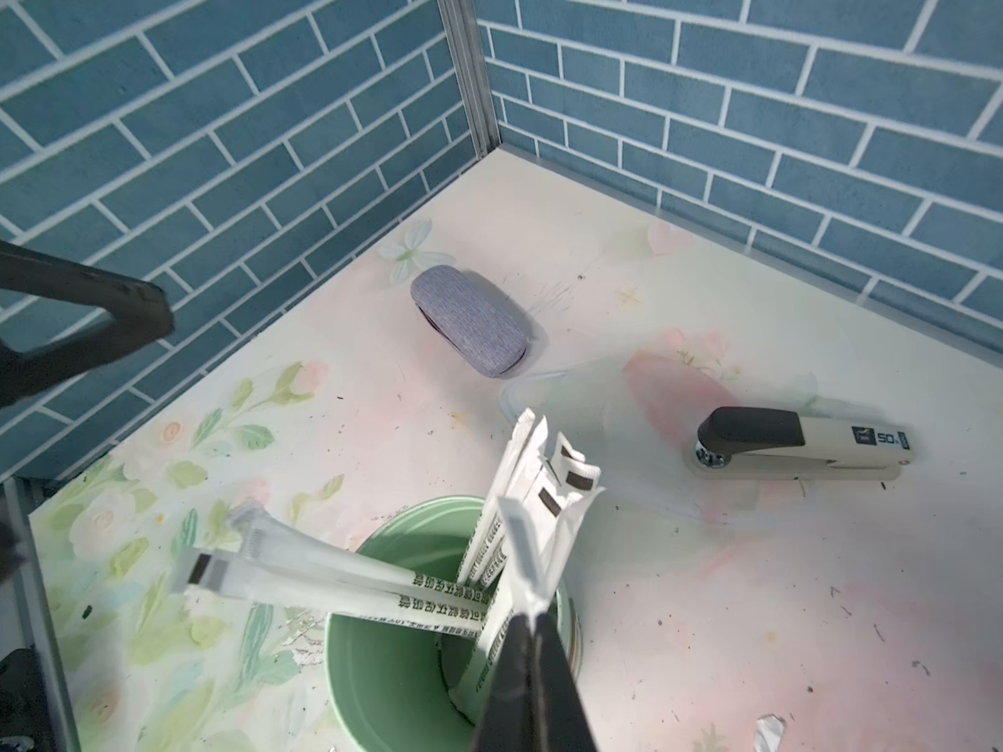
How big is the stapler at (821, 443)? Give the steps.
Actual size ≈ 15.0 cm
Edge pixels: (696, 442), (909, 444)
Size in the image = √((909 - 696)² + (444 - 442)²) = 213 px
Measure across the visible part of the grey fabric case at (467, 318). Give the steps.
Actual size ≈ 5.7 cm
Edge pixels: (447, 339), (488, 298)
Size in the image = √((488 - 447)² + (339 - 298)²) = 58 px
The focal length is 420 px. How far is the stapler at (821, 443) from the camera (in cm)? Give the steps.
Depth = focal length · actual size / size in the image = 420 · 15.0 / 213 = 29.6 cm
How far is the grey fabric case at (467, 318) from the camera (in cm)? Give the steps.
Depth = focal length · actual size / size in the image = 420 · 5.7 / 58 = 41.3 cm
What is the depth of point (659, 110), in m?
0.470
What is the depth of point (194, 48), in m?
0.402
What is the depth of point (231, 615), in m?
0.355
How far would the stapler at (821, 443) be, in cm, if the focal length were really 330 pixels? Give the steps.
Depth = focal length · actual size / size in the image = 330 · 15.0 / 213 = 23.2 cm
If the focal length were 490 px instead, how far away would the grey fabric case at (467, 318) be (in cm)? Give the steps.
Depth = focal length · actual size / size in the image = 490 · 5.7 / 58 = 48.2 cm
